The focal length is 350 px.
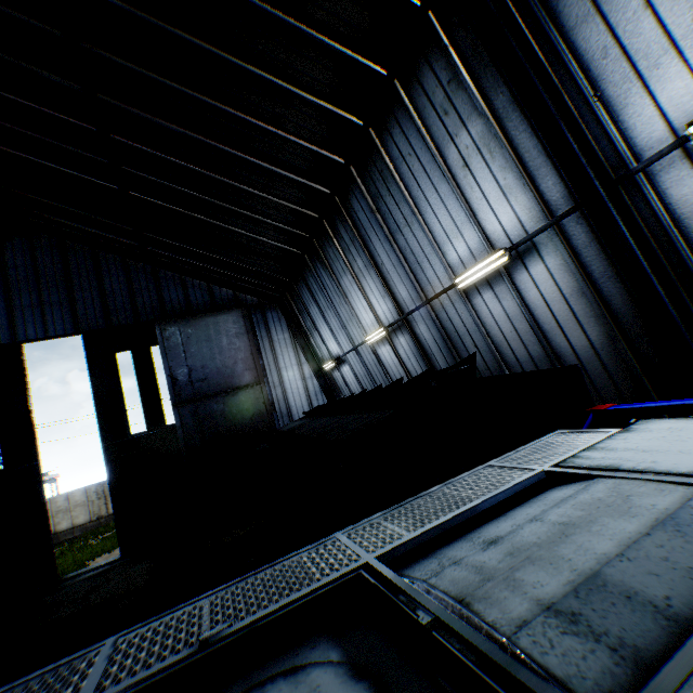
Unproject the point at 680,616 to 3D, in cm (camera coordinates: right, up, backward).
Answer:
(115, -93, -119)

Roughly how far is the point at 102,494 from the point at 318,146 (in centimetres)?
3330

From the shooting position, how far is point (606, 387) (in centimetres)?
717

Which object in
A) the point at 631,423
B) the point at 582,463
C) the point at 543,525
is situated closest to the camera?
the point at 543,525

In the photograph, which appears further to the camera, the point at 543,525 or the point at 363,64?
the point at 363,64

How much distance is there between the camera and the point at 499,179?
720 centimetres

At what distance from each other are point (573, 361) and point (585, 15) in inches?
233

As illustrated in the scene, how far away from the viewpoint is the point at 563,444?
10.6 ft

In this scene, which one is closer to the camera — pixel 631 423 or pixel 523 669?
pixel 523 669

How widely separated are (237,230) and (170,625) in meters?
15.2

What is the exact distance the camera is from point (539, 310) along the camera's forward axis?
25.2ft

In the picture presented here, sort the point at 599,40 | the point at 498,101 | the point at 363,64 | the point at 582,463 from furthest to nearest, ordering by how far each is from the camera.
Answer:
the point at 363,64 → the point at 498,101 → the point at 599,40 → the point at 582,463

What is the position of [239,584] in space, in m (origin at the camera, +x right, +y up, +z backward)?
(-0.71, -1.58, -2.30)

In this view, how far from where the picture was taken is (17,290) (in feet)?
53.5

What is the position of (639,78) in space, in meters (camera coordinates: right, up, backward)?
(4.19, 3.83, -4.95)

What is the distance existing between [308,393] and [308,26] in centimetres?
1586

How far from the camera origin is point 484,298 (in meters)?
8.77

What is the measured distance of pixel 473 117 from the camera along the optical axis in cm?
710

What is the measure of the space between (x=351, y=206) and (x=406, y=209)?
8.75 feet

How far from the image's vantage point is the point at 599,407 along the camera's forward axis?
13.3 feet

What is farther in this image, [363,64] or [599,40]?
[363,64]

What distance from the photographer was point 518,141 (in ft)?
21.7

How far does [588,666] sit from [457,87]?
8.87 m
